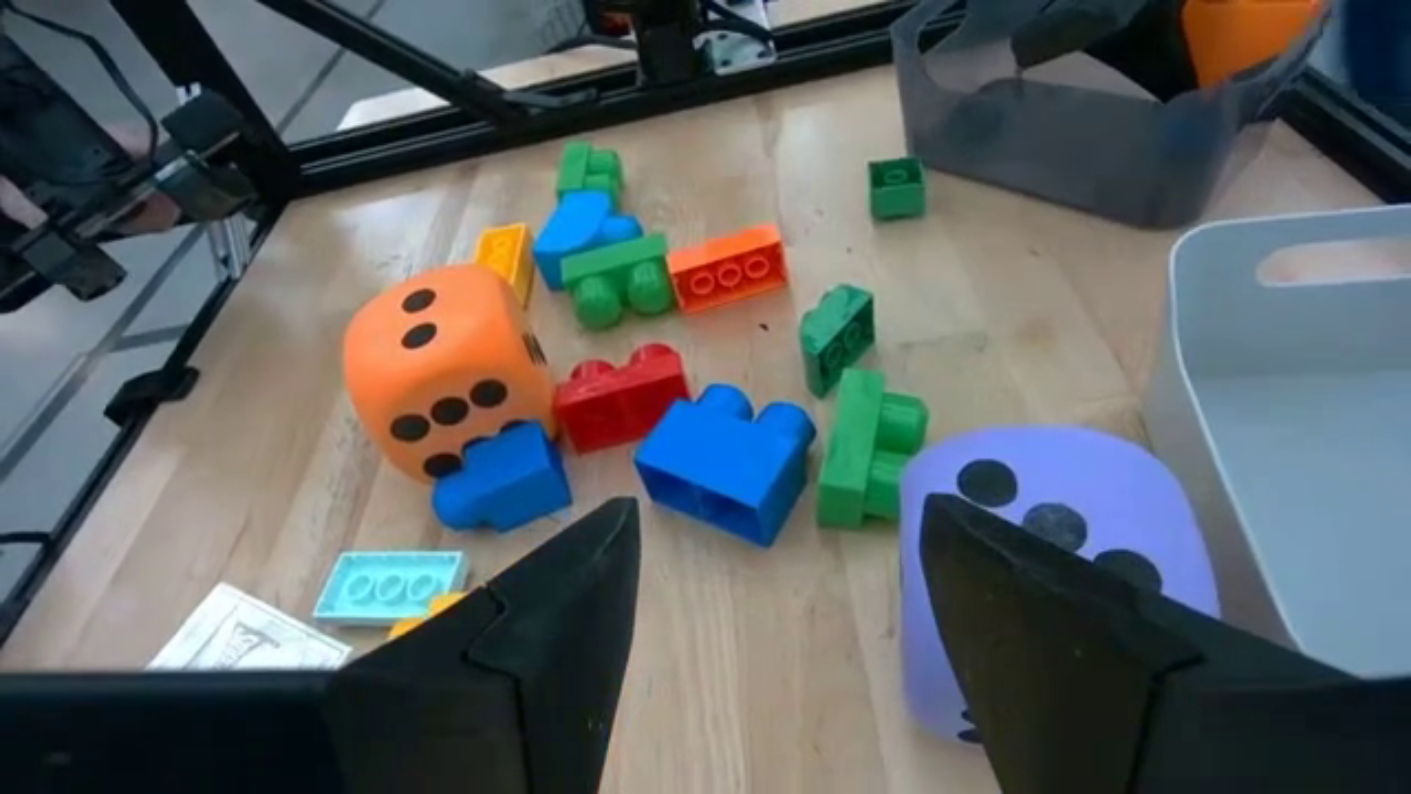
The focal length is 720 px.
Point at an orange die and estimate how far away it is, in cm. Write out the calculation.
Location: (448, 378)
Edge pixels: (353, 405), (532, 335)
Apparent size = √((532 - 353)² + (405 - 335)²) = 192 px
Physical size ≈ 8.3 cm
Distance = focal length · physical size / apparent size = 720 · 8.3 / 192 = 31.1 cm
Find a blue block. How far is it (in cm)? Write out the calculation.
Location: (722, 464)
Edge pixels: (658, 425), (804, 486)
Apparent size = √((804 - 658)² + (486 - 425)²) = 158 px
Physical size ≈ 7.0 cm
Distance = focal length · physical size / apparent size = 720 · 7.0 / 158 = 31.9 cm
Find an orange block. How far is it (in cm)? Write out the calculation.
Location: (722, 272)
Edge pixels: (672, 284), (780, 253)
Apparent size = √((780 - 672)² + (284 - 253)²) = 112 px
Physical size ≈ 6.3 cm
Distance = focal length · physical size / apparent size = 720 · 6.3 / 112 = 40.5 cm
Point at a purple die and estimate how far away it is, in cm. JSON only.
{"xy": [1070, 481], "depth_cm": 20.9}
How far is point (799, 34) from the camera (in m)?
0.586
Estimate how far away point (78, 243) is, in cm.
42.1
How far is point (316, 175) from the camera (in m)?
0.618
